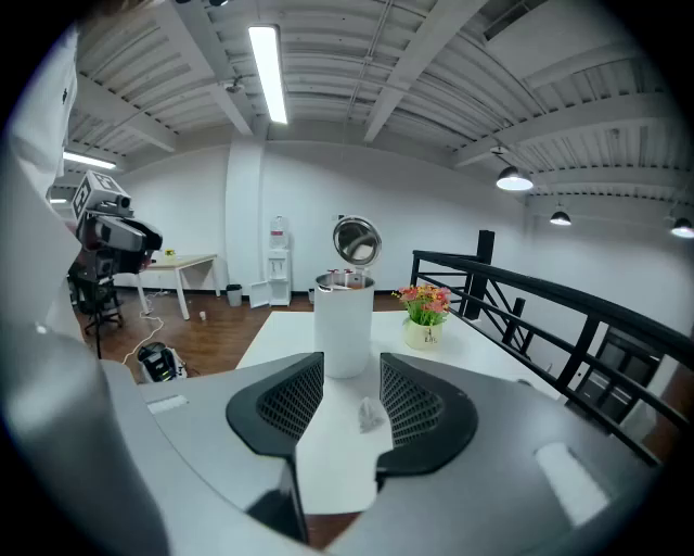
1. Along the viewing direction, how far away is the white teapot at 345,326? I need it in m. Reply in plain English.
The white teapot at 345,326 sits about 0.31 m away.
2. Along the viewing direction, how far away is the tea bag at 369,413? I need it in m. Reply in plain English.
The tea bag at 369,413 sits about 0.26 m away.
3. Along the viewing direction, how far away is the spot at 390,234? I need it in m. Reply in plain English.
The spot at 390,234 sits about 2.81 m away.
